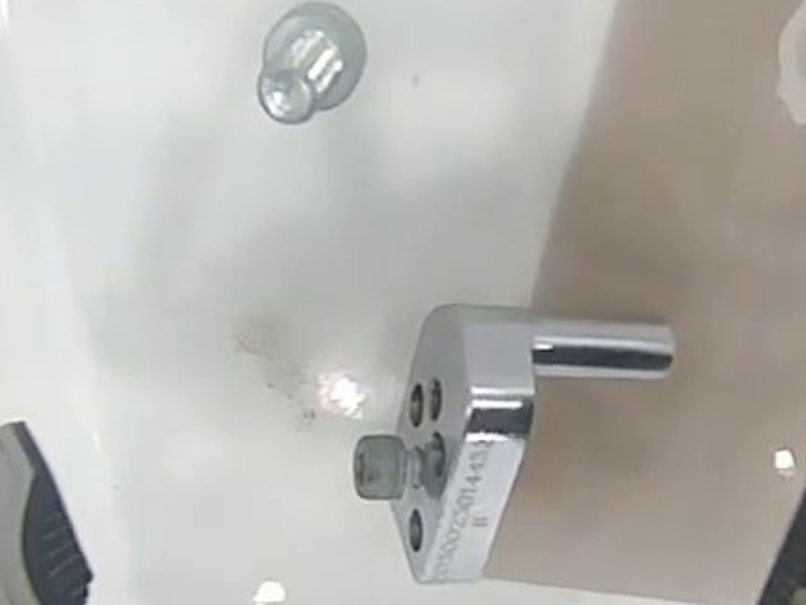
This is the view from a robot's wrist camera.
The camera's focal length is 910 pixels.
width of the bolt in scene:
0.5 inches
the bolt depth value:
4.6 inches
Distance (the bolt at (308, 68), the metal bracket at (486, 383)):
1.9 inches
